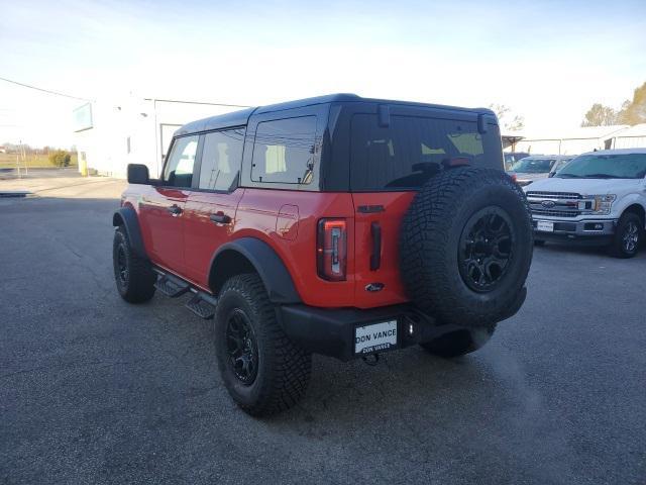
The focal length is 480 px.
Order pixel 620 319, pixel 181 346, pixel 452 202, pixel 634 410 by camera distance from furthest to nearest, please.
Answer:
pixel 620 319 > pixel 181 346 > pixel 634 410 > pixel 452 202

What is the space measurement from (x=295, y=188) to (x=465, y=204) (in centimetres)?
98

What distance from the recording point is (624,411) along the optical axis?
3145 millimetres

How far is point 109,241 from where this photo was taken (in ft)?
30.8

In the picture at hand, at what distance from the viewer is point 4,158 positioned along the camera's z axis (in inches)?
2835

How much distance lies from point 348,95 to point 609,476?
8.13 feet

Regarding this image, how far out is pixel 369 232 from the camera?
2.67 m

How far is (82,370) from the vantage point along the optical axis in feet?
12.1

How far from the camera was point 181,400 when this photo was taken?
10.7ft

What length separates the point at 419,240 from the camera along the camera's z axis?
2582 mm

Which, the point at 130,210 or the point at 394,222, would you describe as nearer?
the point at 394,222

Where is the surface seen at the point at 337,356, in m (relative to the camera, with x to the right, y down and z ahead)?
(0.08, 0.63, 2.65)

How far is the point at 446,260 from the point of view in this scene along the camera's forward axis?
2.54 meters

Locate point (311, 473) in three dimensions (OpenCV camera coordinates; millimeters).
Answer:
(-61, 1217, 2527)

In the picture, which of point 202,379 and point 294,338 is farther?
point 202,379

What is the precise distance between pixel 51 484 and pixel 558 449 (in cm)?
273

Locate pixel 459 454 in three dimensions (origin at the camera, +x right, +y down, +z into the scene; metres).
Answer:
(0.77, 1.19, 2.69)

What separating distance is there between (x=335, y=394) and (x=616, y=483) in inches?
66.6

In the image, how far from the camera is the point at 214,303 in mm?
3736

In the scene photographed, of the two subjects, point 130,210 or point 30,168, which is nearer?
point 130,210

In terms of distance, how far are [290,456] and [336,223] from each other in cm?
132

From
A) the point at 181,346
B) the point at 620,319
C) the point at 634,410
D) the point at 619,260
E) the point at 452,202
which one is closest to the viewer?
the point at 452,202

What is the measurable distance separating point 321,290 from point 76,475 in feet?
5.19
